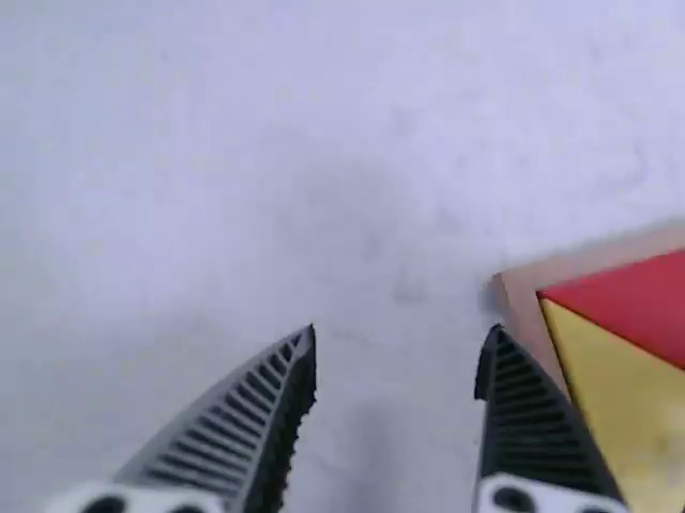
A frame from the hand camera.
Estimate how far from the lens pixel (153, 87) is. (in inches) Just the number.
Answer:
6.6
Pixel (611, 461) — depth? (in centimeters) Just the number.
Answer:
15.1
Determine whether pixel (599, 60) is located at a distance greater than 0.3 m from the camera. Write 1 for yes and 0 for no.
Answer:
0
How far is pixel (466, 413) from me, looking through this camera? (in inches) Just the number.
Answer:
6.2
